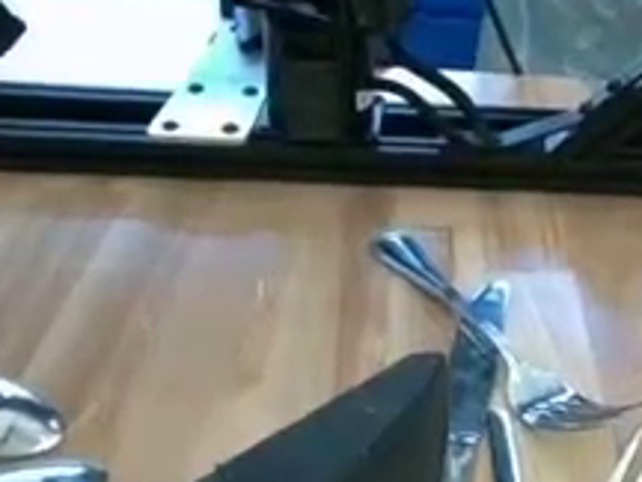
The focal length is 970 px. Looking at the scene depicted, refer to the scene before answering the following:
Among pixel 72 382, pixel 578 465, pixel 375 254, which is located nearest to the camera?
pixel 578 465

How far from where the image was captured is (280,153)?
0.51 metres

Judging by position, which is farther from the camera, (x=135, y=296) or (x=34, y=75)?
(x=34, y=75)

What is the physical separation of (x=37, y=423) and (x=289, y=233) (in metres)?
0.15

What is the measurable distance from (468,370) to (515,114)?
0.21 meters

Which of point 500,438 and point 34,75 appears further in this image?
point 34,75

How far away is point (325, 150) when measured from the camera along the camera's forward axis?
50.8 centimetres

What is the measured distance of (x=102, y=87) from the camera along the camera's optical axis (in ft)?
1.84

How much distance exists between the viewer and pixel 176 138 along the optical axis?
50.8 cm

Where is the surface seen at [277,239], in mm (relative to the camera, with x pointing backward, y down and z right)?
(-466, -1, -17)

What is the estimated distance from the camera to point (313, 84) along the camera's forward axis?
0.50m

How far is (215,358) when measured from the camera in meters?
0.39

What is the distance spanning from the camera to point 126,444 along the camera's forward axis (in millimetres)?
350

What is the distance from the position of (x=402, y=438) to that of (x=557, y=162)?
428mm

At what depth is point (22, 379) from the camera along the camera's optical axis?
383 mm

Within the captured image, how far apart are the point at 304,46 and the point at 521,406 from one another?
0.758 feet

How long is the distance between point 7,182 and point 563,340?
283mm

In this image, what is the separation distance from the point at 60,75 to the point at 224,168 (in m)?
0.16

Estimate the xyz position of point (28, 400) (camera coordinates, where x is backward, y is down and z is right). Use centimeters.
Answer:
(-36.0, 5.4, -9.5)

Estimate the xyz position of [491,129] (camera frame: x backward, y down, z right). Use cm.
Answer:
(-51.0, -6.0, 9.1)

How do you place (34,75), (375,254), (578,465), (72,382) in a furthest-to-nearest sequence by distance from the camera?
1. (34,75)
2. (375,254)
3. (72,382)
4. (578,465)

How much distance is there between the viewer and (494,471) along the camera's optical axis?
324mm
